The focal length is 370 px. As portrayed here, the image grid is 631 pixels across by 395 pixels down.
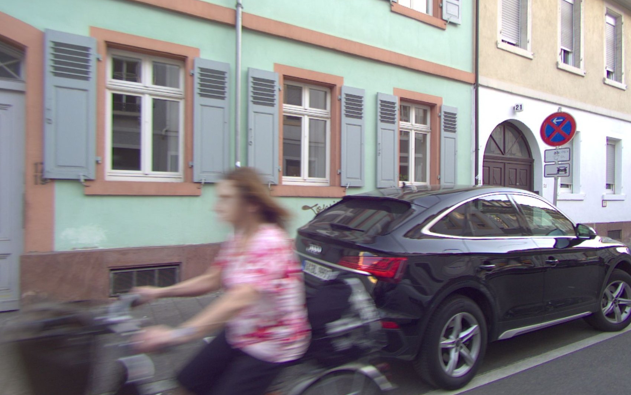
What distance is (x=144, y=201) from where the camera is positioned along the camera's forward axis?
512cm

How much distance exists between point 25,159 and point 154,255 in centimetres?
187

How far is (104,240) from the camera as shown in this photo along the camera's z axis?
16.1 feet

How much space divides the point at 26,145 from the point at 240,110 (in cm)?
273

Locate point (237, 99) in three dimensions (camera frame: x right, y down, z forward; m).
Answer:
(-1.21, -1.47, 5.77)

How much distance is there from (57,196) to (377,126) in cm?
517

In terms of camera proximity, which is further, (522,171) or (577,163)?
(577,163)

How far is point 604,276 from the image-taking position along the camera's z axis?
4284 millimetres

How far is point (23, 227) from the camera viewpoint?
14.8ft

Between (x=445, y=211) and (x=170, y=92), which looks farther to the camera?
(x=170, y=92)

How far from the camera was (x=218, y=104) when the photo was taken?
551 centimetres

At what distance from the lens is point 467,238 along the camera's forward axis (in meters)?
3.22

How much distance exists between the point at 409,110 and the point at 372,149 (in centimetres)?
146

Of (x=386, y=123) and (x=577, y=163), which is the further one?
(x=577, y=163)

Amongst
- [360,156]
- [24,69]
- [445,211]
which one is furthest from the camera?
[360,156]

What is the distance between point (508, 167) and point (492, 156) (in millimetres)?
737

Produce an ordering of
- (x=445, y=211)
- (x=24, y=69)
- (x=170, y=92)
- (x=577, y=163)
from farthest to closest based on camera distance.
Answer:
(x=577, y=163) > (x=170, y=92) > (x=24, y=69) > (x=445, y=211)

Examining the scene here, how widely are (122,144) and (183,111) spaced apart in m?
5.92

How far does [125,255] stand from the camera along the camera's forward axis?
16.3 feet

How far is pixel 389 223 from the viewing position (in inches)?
120

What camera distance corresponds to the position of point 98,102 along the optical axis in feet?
15.9

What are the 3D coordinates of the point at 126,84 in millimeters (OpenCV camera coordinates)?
(-2659, -1533, 5225)

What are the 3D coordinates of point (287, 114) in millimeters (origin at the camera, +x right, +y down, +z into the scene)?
(-479, -1386, 6358)
